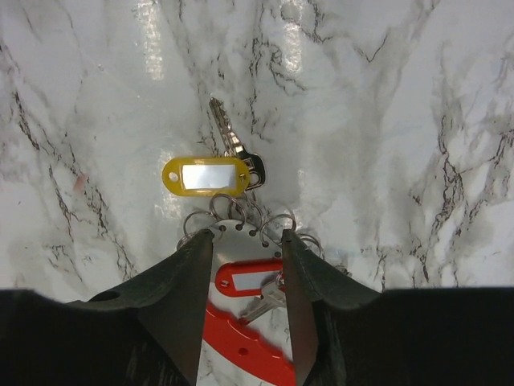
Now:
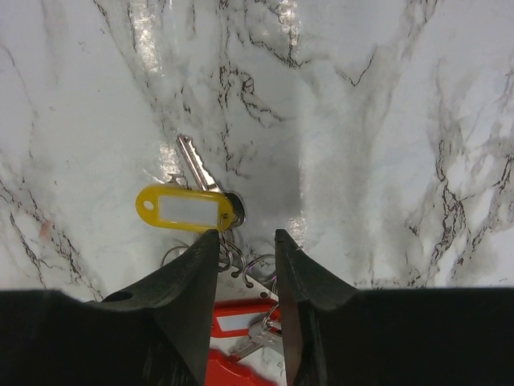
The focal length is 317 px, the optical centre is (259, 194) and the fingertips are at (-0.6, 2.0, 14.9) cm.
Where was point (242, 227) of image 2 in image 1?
[261, 188]
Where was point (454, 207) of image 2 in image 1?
[454, 179]
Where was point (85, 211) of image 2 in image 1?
[119, 166]
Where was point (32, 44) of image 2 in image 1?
[90, 9]
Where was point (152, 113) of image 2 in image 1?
[189, 77]
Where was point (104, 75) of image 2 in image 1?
[150, 40]
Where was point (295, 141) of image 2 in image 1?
[314, 109]
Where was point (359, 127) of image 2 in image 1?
[371, 100]
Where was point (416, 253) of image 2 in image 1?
[418, 222]
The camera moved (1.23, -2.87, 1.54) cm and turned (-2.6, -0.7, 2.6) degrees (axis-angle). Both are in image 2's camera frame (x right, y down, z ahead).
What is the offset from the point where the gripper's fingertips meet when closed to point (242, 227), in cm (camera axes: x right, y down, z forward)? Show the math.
In image 1: (261, 188)
Lens distortion: small
Corrected for the turn = (261, 188) rotated by (2.6, 0.7, -2.6) degrees = (264, 173)
Disparity in y = 173 - 227 = -54 px
Pixels from centre = 173 - 194 = -21 px
Depth = (focal length · move down - pixels from centre · move ahead) / disparity = (317 · (-2.87) - (-21) · 1.54) / (-54) = (-909.79 - (-32.34)) / (-54) = -877.45 / (-54) = 16.2 cm
Right of the camera = (x - centre x) · depth / focal length = (242 - 259) · 16.2 / 317 = -0.9 cm
Down from the camera = (y - centre y) · depth / focal length = (227 - 194) · 16.2 / 317 = 1.7 cm
Offset = (right, down, depth) - fingertips = (-0.9, 1.7, 16.2) - (-0.6, 2.0, 14.9) = (-0.3, -0.3, 1.3) cm
Is that point where the fingertips would close? maybe
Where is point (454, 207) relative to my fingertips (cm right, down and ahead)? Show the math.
In image 1: (454, 179)
Lens distortion: small
Corrected for the turn = (454, 179) rotated by (2.6, 0.7, -2.6) degrees = (459, 155)
Disparity in y = 155 - 207 = -52 px
Pixels from centre = 155 - 194 = -39 px
Depth = (focal length · move down - pixels from centre · move ahead) / disparity = (317 · (-2.87) - (-39) · 1.54) / (-52) = (-909.79 - (-60.06)) / (-52) = -849.73 / (-52) = 16.3 cm
Right of the camera ≈ 10.2 cm
Down from the camera ≈ 0.6 cm
Offset = (right, down, depth) - fingertips = (10.2, 0.6, 16.3) - (-0.6, 2.0, 14.9) = (10.8, -1.4, 1.4) cm
Is that point where the fingertips would close? no
